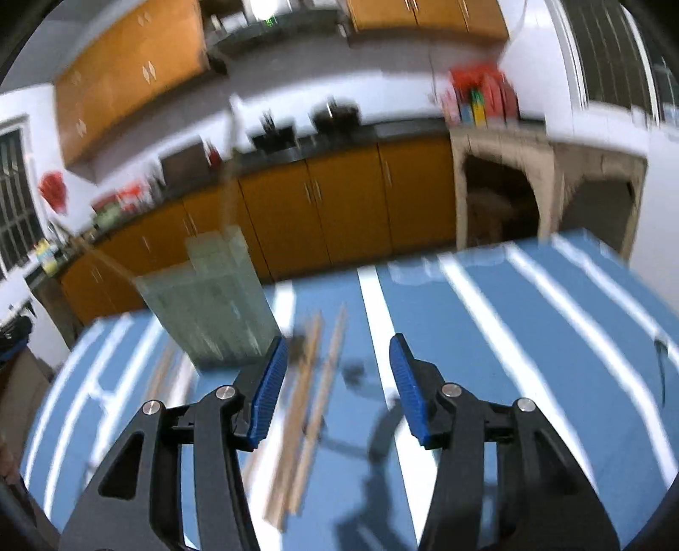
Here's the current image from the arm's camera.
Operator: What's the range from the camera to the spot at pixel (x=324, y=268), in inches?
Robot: Estimated at 63.0 in.
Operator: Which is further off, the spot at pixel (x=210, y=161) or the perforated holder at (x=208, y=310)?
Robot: Probably the spot at pixel (x=210, y=161).
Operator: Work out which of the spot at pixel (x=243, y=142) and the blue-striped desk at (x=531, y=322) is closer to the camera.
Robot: It looks like the blue-striped desk at (x=531, y=322) is nearer.
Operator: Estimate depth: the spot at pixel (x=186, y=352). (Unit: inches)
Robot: Looks like 11.0 in.
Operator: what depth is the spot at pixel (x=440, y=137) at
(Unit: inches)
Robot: The depth is 46.4 in.
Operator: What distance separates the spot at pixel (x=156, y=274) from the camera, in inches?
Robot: I'd estimate 59.8 in.
